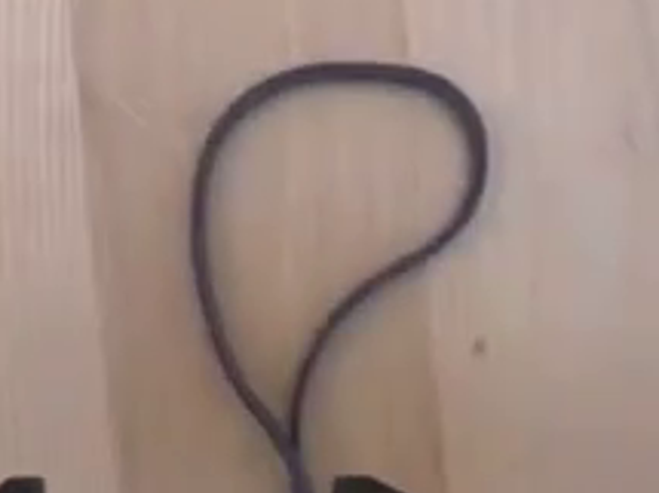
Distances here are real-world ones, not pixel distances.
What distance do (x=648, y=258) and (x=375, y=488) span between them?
0.059m

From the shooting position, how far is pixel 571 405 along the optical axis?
143mm

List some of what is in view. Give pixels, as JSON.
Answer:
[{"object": "thin dark band", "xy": [329, 310]}]

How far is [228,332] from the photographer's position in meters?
0.143

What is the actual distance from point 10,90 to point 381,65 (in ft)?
0.175

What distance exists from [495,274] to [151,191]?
1.92 inches

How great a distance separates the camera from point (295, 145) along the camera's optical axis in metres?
0.144

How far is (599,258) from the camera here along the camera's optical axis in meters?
0.144

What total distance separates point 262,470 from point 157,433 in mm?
16

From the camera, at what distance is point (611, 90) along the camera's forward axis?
5.72 inches

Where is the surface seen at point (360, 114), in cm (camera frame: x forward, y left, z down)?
(14.5, -0.3, -1.8)

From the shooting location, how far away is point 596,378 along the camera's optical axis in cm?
14.4

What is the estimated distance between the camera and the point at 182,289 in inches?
5.64

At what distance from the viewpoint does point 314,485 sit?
14.2 centimetres

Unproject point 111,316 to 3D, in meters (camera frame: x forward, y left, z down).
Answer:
(0.143, 0.032, 0.010)
